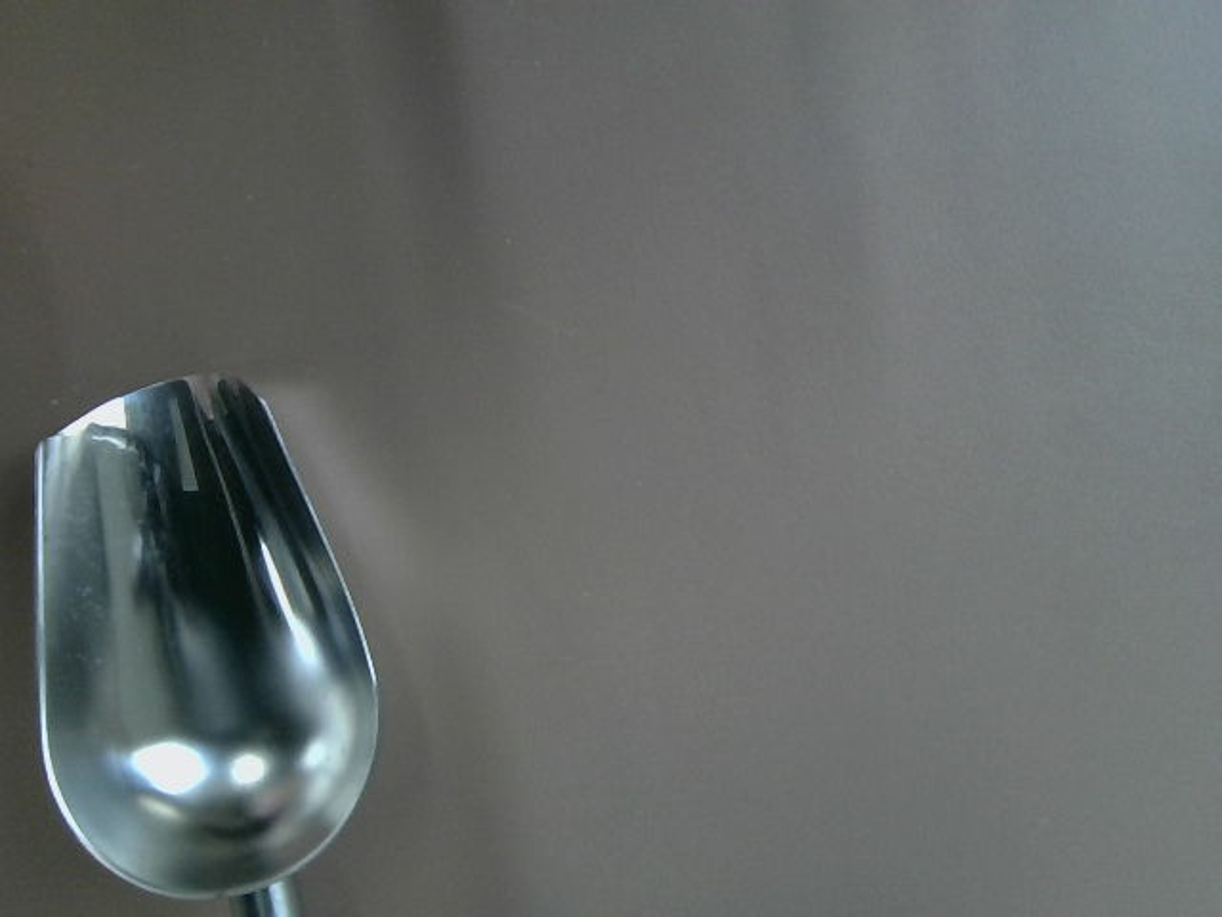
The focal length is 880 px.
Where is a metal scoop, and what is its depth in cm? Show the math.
Position in the image: (193, 669)
Edges: (36, 655), (357, 621)
Apparent size = sqrt((357 - 36)**2 + (655 - 621)**2) = 323 px
True size ~ 9.3 cm
Depth = focal length * true size / apparent size = 880 * 9.3 / 323 = 25.3 cm
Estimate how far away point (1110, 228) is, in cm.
27.6
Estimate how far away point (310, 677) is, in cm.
26.1
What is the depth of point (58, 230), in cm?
27.1
